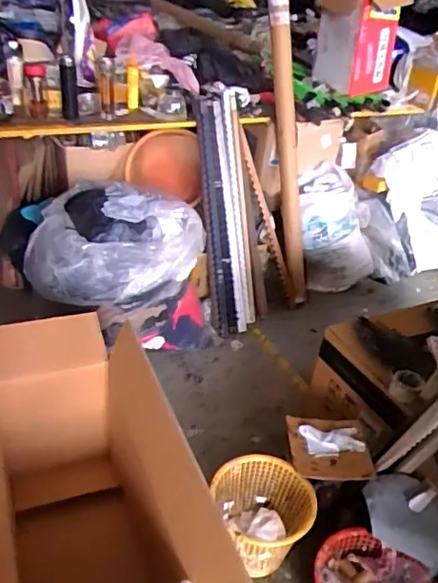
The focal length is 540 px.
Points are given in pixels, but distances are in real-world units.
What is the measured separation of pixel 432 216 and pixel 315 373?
3.808ft

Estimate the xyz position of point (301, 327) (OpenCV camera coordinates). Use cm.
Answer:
(35.1, 15.8, 233.5)

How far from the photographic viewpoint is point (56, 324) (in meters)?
1.499

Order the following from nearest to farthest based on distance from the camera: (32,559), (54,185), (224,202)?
1. (32,559)
2. (224,202)
3. (54,185)

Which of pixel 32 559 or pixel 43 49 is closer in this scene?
pixel 32 559

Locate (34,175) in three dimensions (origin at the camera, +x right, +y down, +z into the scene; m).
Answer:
(-0.805, -0.500, 2.434)

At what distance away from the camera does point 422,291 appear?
2.627 metres

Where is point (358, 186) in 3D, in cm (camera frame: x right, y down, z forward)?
(63.9, -47.1, 259.7)

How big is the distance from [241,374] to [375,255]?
0.969 metres

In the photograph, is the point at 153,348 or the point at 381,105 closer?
the point at 153,348

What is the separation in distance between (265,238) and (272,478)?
3.878 feet

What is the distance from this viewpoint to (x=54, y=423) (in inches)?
60.12

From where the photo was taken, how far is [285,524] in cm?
146.4

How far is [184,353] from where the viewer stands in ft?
7.068

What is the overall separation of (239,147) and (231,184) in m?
0.140

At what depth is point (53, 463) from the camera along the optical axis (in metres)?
1.559

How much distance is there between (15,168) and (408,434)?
195.8 centimetres

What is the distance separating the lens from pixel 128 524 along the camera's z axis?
1.413 m

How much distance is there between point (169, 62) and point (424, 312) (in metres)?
1.380

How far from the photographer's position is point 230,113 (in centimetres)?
217.2

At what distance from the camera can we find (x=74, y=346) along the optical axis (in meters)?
1.491

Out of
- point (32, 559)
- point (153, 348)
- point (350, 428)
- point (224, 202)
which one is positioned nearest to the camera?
point (32, 559)
